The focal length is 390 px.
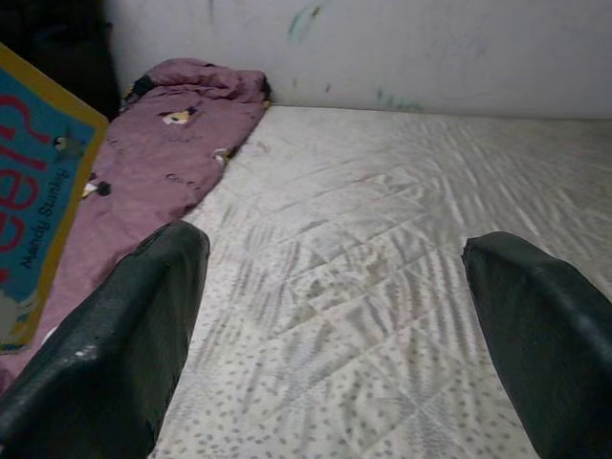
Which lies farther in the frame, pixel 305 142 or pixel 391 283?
pixel 305 142

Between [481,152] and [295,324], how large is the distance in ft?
2.646

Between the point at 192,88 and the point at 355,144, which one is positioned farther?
the point at 192,88

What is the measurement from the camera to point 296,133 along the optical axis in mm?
1186

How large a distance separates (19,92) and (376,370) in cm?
46.9

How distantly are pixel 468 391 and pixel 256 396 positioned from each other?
10.42 inches

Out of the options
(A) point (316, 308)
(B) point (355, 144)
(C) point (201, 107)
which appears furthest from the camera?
(C) point (201, 107)

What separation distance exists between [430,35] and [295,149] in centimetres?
60.6

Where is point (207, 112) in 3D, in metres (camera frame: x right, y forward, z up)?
(-0.323, 1.234, 0.363)

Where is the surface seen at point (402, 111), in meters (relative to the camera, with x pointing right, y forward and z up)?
(0.335, 1.377, 0.407)

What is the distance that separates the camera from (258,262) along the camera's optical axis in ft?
2.255

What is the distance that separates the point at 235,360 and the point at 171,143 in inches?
28.37

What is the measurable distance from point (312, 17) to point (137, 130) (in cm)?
66.4

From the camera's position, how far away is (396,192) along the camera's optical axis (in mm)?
894

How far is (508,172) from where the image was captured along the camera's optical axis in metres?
0.986

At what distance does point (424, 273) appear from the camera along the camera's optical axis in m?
0.667

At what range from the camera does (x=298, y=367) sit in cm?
51.3

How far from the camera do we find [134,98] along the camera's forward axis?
136.1 centimetres

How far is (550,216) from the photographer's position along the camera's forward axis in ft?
2.693

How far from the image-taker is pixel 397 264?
0.685m

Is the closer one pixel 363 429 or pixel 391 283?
pixel 363 429

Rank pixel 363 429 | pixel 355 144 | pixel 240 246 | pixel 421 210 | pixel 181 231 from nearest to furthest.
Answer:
pixel 181 231, pixel 363 429, pixel 240 246, pixel 421 210, pixel 355 144

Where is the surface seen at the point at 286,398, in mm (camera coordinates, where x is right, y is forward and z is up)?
(-27, 478, -213)
